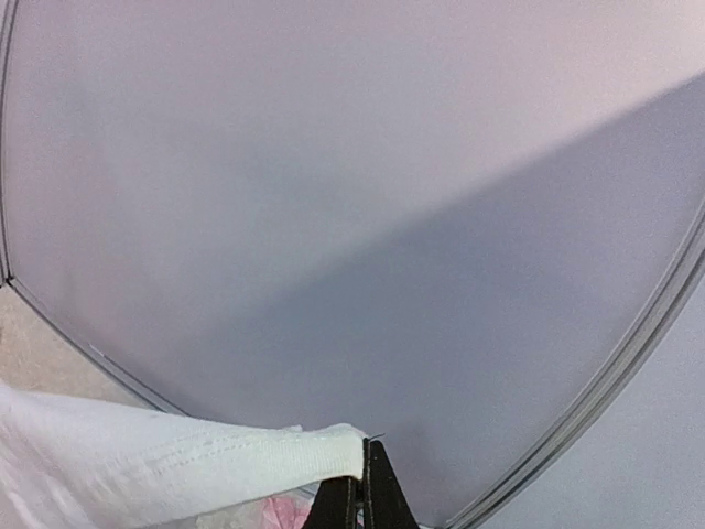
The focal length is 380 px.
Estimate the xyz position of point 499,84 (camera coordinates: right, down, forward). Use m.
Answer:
(0.141, -0.174, 0.319)

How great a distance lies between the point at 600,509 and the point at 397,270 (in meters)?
0.37

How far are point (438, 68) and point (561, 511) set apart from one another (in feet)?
1.74

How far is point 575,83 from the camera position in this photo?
0.971ft

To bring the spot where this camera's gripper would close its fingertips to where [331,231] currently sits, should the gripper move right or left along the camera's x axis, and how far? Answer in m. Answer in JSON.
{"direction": "left", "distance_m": 0.027}

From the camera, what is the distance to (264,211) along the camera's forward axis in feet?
1.43

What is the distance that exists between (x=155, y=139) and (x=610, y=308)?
0.61 meters

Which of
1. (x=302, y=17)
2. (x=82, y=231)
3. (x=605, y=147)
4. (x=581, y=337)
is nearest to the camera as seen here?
(x=605, y=147)

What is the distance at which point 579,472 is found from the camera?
0.36 metres

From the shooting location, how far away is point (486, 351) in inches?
16.71

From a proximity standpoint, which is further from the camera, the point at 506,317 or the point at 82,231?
the point at 82,231

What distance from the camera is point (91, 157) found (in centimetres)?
48.3

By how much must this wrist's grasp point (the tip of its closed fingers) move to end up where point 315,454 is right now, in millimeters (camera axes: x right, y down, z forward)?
(-11, -6, -10)

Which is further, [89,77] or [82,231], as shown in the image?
[82,231]

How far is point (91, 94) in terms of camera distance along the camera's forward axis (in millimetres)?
444

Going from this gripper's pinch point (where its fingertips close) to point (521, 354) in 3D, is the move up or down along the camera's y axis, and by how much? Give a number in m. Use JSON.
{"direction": "down", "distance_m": 0.057}

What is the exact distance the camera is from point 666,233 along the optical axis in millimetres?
316

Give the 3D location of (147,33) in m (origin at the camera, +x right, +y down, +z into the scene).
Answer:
(-0.279, -0.309, 0.388)

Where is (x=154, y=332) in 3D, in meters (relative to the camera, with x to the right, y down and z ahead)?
(-0.340, 0.118, 0.572)

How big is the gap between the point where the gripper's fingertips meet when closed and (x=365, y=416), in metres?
0.45

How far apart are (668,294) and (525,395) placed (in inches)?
8.61

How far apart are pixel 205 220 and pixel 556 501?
59.2cm

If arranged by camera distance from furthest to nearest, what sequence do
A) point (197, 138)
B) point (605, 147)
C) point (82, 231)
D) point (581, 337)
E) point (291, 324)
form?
point (82, 231), point (291, 324), point (197, 138), point (581, 337), point (605, 147)

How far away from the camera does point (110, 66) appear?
41.9cm

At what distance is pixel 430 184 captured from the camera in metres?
0.38

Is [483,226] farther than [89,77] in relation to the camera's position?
No

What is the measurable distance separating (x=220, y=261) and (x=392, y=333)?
242 millimetres
